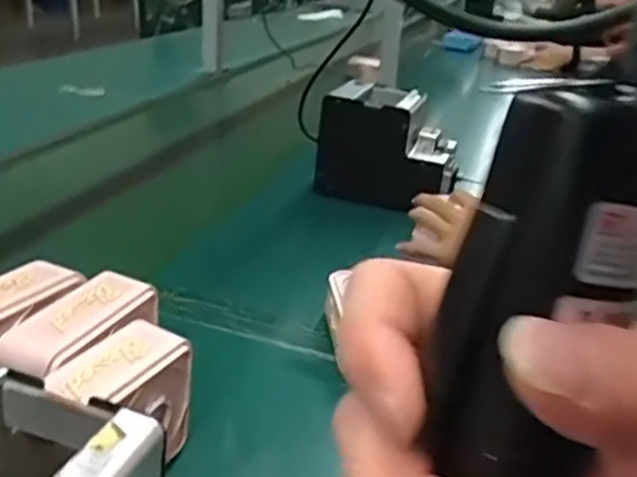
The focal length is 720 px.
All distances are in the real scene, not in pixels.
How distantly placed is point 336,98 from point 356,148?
0.239 ft

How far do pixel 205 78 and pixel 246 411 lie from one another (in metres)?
1.283

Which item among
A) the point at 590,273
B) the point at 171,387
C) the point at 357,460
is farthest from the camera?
the point at 171,387

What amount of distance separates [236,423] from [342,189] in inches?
19.30

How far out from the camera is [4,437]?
0.361 m

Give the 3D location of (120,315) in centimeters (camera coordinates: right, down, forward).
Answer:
(-13.8, 5.4, 51.1)

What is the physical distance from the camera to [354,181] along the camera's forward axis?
98.2 cm

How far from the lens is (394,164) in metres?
0.968

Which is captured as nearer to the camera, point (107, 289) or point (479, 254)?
point (479, 254)

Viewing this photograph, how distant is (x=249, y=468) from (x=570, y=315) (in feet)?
1.413

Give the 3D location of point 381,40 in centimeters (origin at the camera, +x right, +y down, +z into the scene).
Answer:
(17.6, -55.3, 200.4)

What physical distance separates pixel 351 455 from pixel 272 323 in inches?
21.23

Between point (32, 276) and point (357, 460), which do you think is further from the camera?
point (32, 276)

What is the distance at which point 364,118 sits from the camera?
960 mm

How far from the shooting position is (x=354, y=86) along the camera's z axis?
1.011 metres

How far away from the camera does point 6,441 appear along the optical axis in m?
0.361

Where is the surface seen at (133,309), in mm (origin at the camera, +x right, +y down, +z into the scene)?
(-132, 51, 523)

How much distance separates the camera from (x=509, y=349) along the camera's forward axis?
128 millimetres

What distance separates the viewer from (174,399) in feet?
1.586

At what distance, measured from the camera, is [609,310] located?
140 millimetres

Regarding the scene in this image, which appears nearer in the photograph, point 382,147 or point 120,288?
point 120,288

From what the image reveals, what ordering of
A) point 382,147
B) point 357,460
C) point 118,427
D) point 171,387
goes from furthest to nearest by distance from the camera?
point 382,147 > point 171,387 > point 118,427 > point 357,460

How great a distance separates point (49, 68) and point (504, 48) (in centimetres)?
132.9
